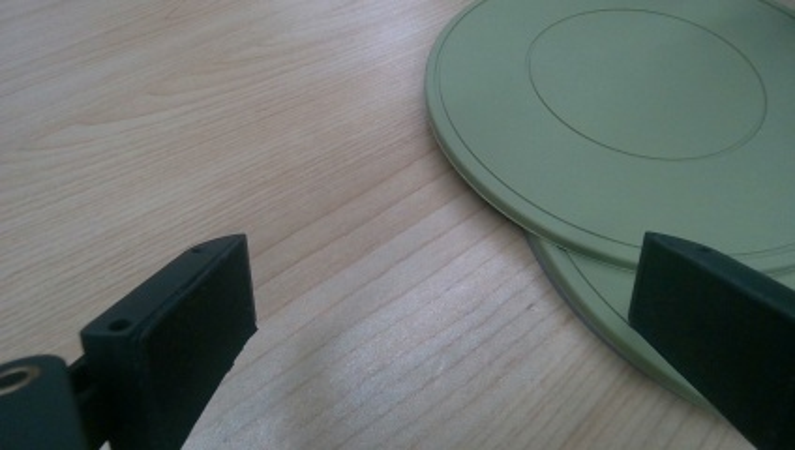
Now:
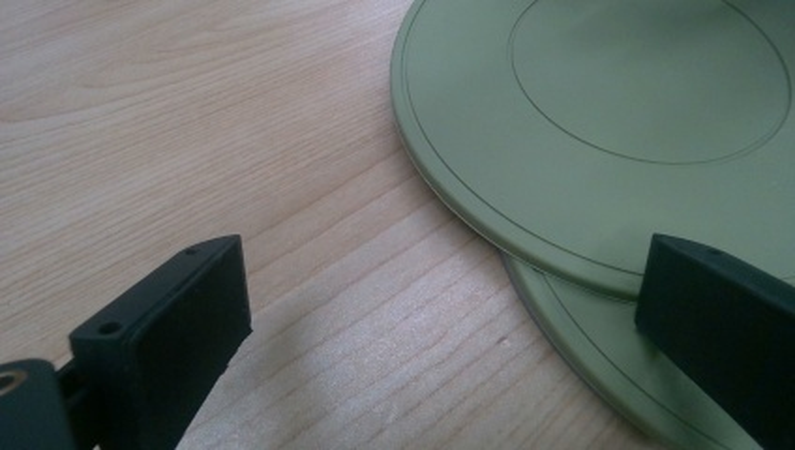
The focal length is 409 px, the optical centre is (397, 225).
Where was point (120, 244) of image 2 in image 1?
[195, 228]
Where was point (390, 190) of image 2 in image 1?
[430, 182]
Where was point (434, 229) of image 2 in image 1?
[469, 215]
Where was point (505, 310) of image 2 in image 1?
[532, 282]
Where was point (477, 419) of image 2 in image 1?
[513, 370]
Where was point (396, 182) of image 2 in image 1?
[434, 176]
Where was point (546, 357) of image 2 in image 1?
[568, 319]
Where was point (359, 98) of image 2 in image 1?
[396, 105]
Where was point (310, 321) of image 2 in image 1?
[366, 292]
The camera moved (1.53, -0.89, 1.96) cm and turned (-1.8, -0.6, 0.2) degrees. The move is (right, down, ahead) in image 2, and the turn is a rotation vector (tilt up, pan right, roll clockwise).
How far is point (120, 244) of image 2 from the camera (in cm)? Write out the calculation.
Match in image 1: (195, 228)
Lens distortion: small
Corrected for the turn = (195, 228) rotated by (1.8, 0.6, -0.2) degrees = (200, 216)
Disparity in x = 200 - 120 = 80 px
Pixels from centre = 200 - 397 = -197 px
Depth = (focal length · move right - pixels from centre · move ahead) / disparity = (409 · 1.53 - (-197) · 1.96) / 80 = (625.77 - (-386.12)) / 80 = 1011.89 / 80 = 12.6 cm
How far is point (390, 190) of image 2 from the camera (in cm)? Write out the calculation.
Match in image 1: (430, 182)
Lens distortion: small
Corrected for the turn = (430, 182) rotated by (1.8, 0.6, -0.2) degrees = (434, 169)
Disparity in x = 434 - 390 = 44 px
Pixels from centre = 434 - 397 = 37 px
Depth = (focal length · move right - pixels from centre · move ahead) / disparity = (409 · 1.53 - 37 · 1.96) / 44 = (625.77 - 72.52) / 44 = 553.25 / 44 = 12.6 cm
